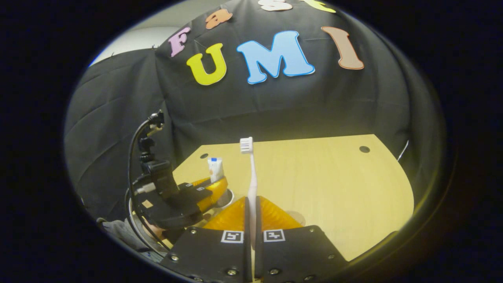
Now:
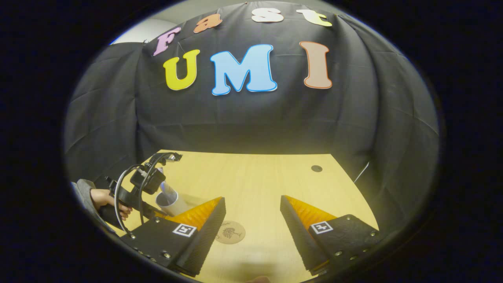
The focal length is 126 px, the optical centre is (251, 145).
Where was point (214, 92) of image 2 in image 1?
[250, 81]
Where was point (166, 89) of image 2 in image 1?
[197, 85]
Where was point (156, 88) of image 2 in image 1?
[185, 87]
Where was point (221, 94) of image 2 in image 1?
[258, 82]
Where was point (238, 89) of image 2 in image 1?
[275, 75]
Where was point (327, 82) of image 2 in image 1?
[359, 63]
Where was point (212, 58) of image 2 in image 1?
[238, 49]
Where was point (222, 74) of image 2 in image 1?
[254, 63]
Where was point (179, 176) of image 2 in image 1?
[228, 170]
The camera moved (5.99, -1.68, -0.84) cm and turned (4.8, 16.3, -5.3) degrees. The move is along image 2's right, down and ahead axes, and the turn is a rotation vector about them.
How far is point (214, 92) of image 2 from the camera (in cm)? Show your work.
In image 1: (250, 81)
Lens distortion: too large to triangulate
Depth by eye ~ 63.3 cm
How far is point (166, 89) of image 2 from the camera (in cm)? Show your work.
In image 1: (197, 85)
Lens distortion: too large to triangulate
Depth by eye ~ 66.0 cm
